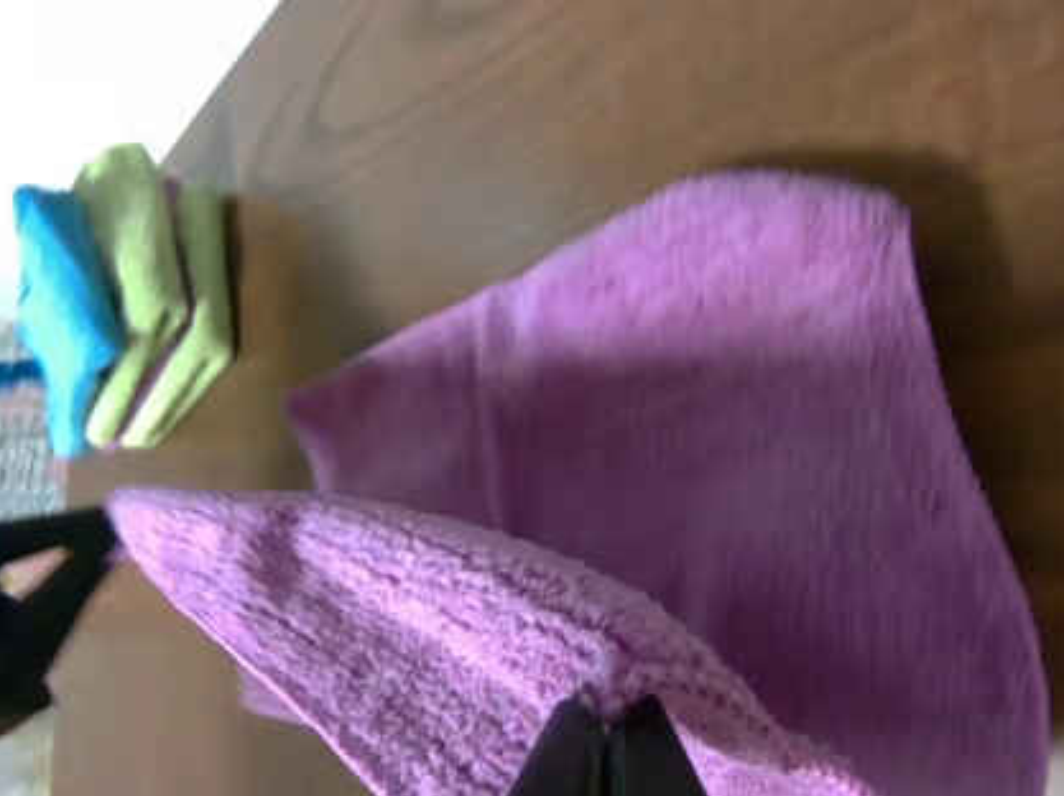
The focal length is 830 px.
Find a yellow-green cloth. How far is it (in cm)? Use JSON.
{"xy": [205, 348], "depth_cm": 48.6}
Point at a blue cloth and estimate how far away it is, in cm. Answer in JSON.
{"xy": [70, 317], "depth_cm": 47.7}
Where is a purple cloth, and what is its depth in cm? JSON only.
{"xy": [664, 412], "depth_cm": 21.7}
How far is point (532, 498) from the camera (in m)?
0.25
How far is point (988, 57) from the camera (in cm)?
16.9
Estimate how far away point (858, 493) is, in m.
0.17
